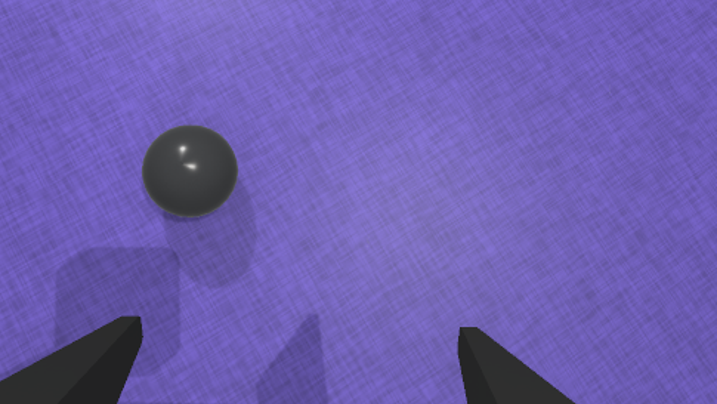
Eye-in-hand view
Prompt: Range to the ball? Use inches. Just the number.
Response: 8.8

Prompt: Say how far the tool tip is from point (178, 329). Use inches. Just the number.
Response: 5.9

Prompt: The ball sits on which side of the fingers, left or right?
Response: left

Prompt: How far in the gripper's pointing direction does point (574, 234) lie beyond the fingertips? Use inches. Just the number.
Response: 5.6

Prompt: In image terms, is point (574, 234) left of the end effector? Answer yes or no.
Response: No

